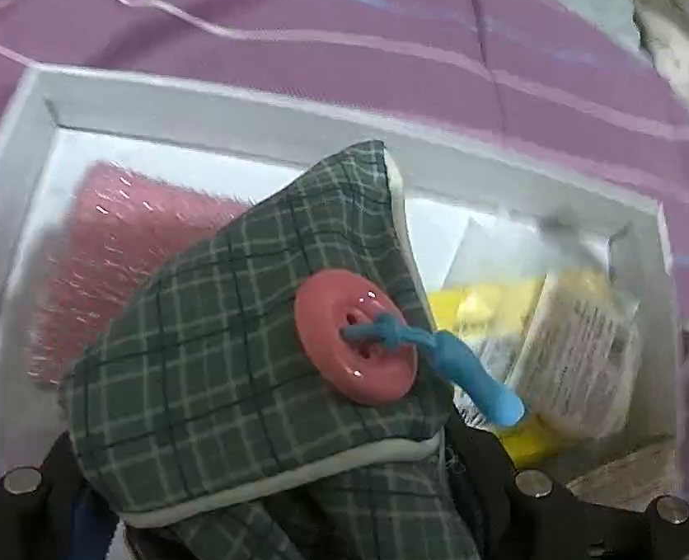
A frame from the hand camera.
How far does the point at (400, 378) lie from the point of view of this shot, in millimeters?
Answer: Around 80 mm.
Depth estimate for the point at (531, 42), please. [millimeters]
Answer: Approximately 251 mm.
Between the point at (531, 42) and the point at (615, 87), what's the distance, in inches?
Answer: It comes to 2.4 in.
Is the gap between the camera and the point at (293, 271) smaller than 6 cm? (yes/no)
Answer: No
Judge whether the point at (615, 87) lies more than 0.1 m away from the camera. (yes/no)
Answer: Yes
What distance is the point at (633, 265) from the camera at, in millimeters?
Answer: Around 209 mm.
